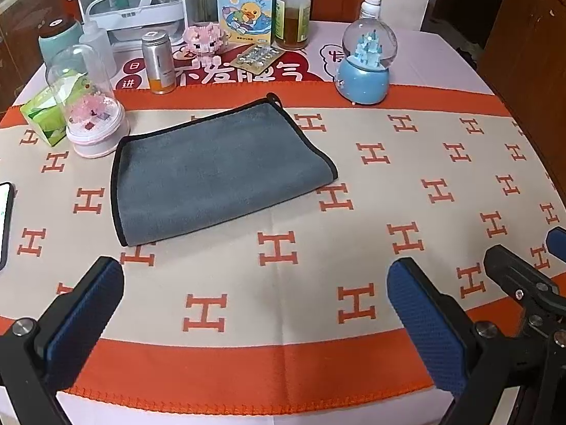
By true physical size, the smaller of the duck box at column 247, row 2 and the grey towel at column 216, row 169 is the duck box.
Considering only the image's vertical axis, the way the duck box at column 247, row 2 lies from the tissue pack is up.
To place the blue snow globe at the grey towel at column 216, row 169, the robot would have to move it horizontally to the left in the image.
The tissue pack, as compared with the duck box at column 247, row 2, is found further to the left in the image.
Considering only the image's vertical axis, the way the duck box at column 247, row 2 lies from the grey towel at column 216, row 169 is up.
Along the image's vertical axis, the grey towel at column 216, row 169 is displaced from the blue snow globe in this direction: down.
